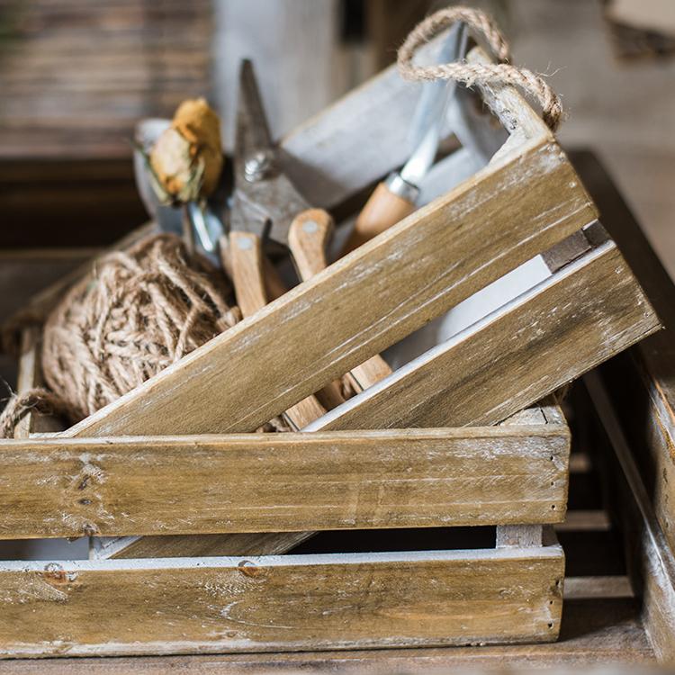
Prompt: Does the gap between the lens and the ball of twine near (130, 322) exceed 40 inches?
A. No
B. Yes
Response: A

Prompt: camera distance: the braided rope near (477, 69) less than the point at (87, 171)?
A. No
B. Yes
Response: B

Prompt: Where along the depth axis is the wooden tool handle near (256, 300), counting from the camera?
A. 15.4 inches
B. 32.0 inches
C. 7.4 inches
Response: B

